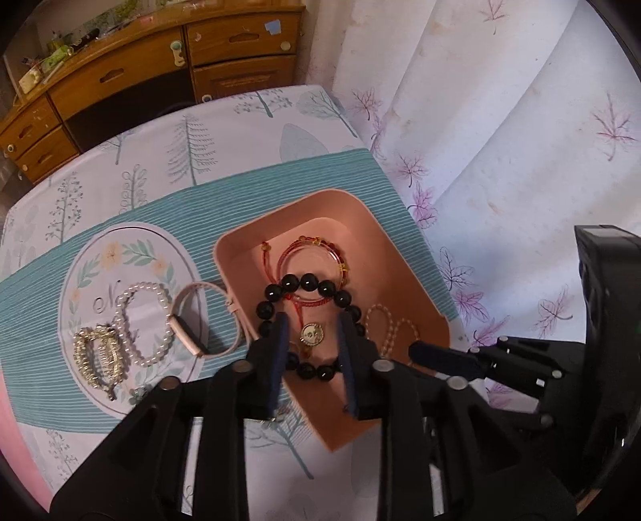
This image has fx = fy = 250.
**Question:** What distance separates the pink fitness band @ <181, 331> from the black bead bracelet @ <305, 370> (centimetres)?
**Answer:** Looks like 10.2 centimetres.

